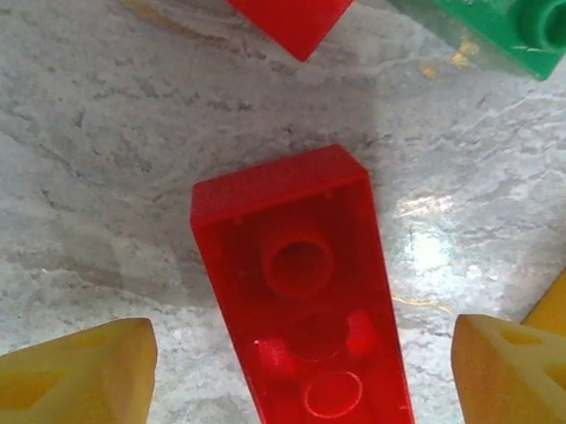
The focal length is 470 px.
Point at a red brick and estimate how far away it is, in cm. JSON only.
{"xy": [300, 298], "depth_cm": 8.8}
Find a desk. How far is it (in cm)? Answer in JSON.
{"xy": [54, 144], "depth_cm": 9.1}
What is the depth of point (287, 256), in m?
0.087
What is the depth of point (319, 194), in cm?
8.3
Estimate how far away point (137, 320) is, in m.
0.087
